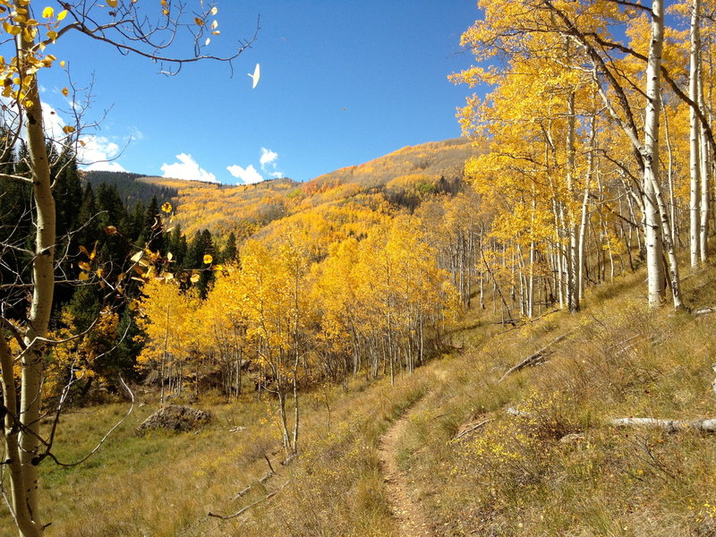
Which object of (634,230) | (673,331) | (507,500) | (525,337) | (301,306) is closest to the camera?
(507,500)

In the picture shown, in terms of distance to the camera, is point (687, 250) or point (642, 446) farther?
point (687, 250)

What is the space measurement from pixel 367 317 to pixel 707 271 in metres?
18.9

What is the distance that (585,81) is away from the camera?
5859 mm

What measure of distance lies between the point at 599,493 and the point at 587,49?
570cm

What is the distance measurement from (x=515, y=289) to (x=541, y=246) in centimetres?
1358

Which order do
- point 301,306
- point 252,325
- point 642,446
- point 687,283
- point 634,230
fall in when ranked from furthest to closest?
point 634,230 → point 301,306 → point 252,325 → point 687,283 → point 642,446

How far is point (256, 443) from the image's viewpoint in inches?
538

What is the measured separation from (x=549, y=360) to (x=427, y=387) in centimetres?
428

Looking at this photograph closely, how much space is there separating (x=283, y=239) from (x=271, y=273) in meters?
1.24

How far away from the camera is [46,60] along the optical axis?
5.28 ft

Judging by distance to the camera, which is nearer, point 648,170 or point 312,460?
point 648,170

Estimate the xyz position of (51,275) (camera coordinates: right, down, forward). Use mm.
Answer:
(-1523, 33, 1833)

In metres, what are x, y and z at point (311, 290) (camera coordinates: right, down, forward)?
(-3.87, 1.84, 30.97)

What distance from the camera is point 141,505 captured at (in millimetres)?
10359

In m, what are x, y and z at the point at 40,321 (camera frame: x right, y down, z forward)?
(-1.58, 0.27, 1.84)

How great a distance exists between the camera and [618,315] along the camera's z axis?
6.84 meters

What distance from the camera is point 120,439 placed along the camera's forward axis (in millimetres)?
18453

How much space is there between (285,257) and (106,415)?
1877cm

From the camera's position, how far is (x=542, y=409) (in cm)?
477

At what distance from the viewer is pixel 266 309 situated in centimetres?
1216

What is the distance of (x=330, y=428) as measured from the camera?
1210cm

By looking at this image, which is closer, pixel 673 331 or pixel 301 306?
pixel 673 331
